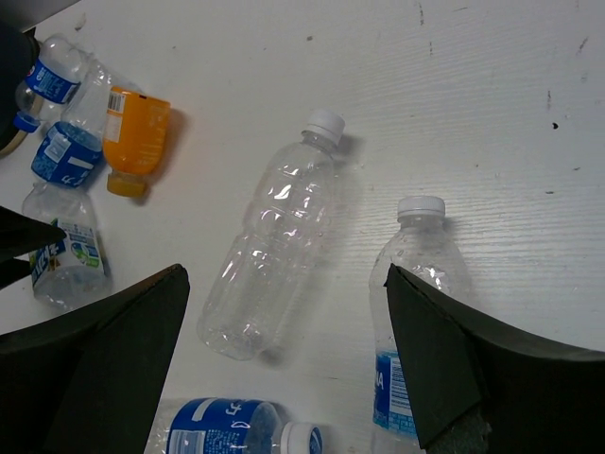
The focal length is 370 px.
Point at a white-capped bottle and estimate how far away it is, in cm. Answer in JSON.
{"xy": [261, 273], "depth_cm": 29.2}
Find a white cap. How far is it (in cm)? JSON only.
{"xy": [324, 122], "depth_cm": 30.1}
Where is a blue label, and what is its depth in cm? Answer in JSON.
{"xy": [43, 80], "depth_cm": 52.8}
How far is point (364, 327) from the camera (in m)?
0.293
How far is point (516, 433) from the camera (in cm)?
6.3
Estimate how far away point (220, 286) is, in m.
0.297
